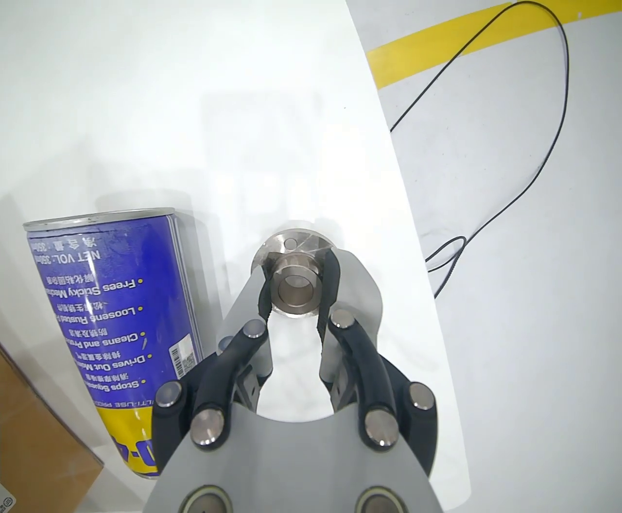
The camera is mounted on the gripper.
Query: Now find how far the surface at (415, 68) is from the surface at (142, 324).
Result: 79.0 cm
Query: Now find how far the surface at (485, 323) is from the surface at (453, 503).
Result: 68.4 cm
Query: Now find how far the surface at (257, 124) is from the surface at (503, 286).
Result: 90.3 cm
